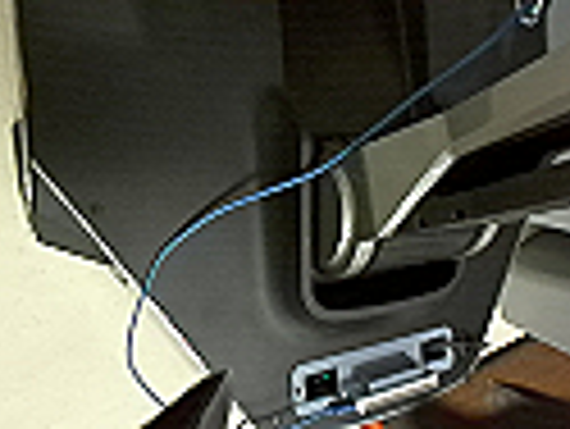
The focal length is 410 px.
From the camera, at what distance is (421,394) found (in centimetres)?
52.1

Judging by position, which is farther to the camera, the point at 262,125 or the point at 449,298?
the point at 449,298

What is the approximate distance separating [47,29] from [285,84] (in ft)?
0.694

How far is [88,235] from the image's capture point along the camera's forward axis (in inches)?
13.95

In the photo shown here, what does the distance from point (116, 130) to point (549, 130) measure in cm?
32.6

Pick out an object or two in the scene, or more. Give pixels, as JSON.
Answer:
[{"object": "thin blue cable", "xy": [253, 198]}]

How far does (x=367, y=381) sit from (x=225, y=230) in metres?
0.228

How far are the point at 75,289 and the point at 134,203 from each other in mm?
378

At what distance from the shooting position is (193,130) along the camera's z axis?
1.264 ft

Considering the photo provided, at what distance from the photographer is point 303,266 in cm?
38.6

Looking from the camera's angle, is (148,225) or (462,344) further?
(462,344)

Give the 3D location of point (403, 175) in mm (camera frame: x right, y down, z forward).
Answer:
(98, -32, 339)

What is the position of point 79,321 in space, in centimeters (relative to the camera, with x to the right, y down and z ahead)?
(-32.9, 17.2, 66.9)

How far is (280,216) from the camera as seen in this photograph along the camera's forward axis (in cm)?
40.5

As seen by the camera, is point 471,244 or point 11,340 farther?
point 11,340

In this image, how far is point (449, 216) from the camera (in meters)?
0.288

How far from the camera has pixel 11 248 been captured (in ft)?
2.035

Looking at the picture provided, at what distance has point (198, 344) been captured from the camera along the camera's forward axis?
15.20 inches
